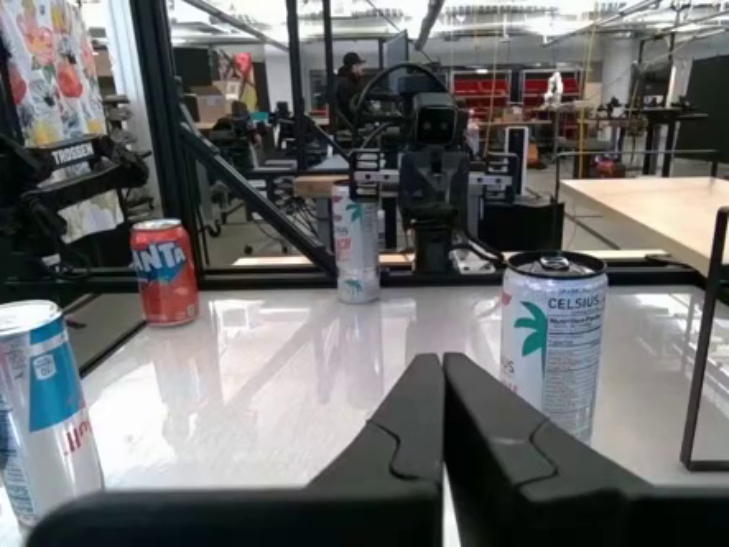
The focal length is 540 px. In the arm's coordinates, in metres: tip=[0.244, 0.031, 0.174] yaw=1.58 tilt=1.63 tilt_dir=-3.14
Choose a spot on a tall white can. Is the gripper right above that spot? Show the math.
Tall white can: at (552, 363)
Going straight down, the gripper lands: below the picture
Offset right in the picture ≈ 0.074 m
Offset up in the picture ≈ 0.162 m
Picture right, in the arm's axes = (cos(yaw), sin(yaw)) = (cos(1.58), sin(1.58)) = (-0.009, 1.000)
Picture up, in the arm's axes = (-sin(yaw), cos(yaw)) = (-1.000, -0.009)
Move = offset right · picture right + offset up · picture up = 0.074 · (-0.009, 1.000) + 0.162 · (-1.000, -0.009) = (-0.163, 0.073) m
Target = tip + move = (0.244, 0.031) + (-0.163, 0.073) = (0.081, 0.104) m
Distance to move = √((-0.163)² + 0.073²) = 0.179 m
Lined up (within 0.02 m)? 0.179 ≥ 0.02, so no
